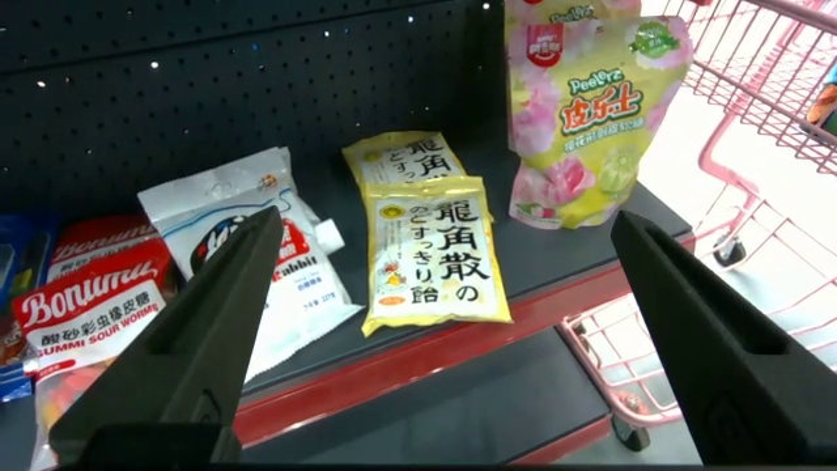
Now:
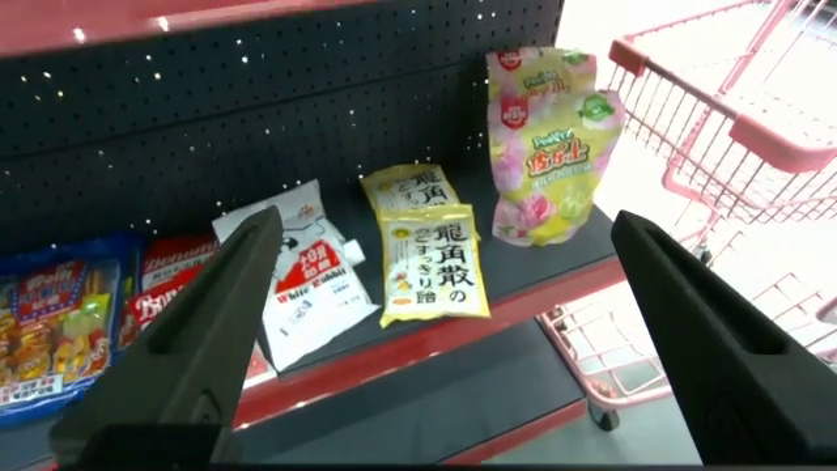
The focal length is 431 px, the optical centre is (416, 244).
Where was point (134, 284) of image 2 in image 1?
[34, 278]
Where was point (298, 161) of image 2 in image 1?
[262, 122]
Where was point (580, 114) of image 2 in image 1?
[632, 48]
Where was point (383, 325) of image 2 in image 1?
[367, 332]
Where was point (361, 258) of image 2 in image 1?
[339, 244]
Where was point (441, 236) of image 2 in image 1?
[444, 215]
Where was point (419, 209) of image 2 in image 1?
[415, 184]
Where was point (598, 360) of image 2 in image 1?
[625, 369]
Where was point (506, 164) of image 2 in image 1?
[533, 116]
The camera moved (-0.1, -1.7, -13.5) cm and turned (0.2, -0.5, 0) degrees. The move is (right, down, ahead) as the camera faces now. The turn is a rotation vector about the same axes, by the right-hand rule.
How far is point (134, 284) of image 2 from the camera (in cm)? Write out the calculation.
Same point in image 1: (34, 278)
Lens distortion: small
With the camera's turn undone = (34, 278) rotated by (-0.2, 0.5, 0) degrees = (41, 279)
Parallax in x = 41 − 134 = -93 px
Pixels from centre = 41 − 416 = -375 px
Depth = (focal length × move right − pixels from centre × move ahead) ÷ parallax = (431 × (-0.1) − (-375) × (-13.5)) ÷ (-93) = (-43.1 − 5062.5) ÷ (-93) = -5105.6 ÷ (-93) = 54.9 cm
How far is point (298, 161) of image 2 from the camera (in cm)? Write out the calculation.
Same point in image 1: (262, 122)
Lens distortion: small
With the camera's turn undone = (262, 122) rotated by (-0.2, 0.5, 0) degrees = (266, 124)
Parallax in y = 124 − 161 = -37 px
Pixels from centre = 124 − 244 = -120 px
Depth = (focal length × move down − pixels from centre × move ahead) ÷ parallax = (431 × (-1.7) − (-120) × (-13.5)) ÷ (-37) = (-732.7 − 1620) ÷ (-37) = -2352.7 ÷ (-37) = 63.6 cm
